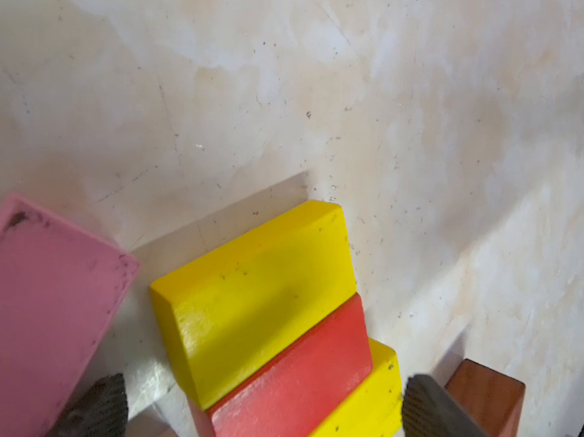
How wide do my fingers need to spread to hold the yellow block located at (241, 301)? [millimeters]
about 32 mm
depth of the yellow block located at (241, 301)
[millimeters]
about 101 mm
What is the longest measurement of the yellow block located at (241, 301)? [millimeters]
about 60 mm
